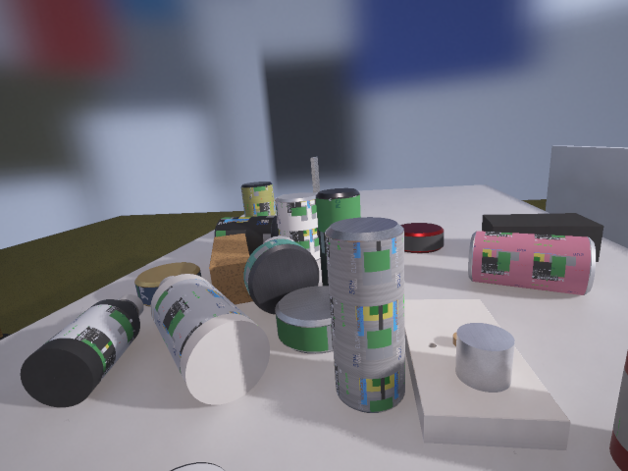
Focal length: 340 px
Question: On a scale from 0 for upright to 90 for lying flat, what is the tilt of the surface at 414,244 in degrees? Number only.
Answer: 0

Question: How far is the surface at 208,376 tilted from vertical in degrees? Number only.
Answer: 0

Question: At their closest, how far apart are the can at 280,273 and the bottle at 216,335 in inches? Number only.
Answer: 1

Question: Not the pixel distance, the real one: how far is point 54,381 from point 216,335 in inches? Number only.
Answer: 6

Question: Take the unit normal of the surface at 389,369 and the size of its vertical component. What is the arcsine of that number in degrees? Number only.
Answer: 0

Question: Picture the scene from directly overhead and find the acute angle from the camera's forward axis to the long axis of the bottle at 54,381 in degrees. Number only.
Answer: 3

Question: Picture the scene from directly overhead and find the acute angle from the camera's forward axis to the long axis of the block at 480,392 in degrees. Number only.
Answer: 9

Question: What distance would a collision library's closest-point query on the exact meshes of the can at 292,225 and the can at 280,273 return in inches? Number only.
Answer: 5

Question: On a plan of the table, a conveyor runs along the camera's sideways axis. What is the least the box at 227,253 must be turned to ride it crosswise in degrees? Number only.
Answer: 13

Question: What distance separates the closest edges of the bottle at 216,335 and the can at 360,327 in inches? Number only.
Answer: 2

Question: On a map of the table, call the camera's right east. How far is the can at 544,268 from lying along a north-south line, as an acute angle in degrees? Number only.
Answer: 58

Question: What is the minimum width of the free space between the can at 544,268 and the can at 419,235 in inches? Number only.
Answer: 4

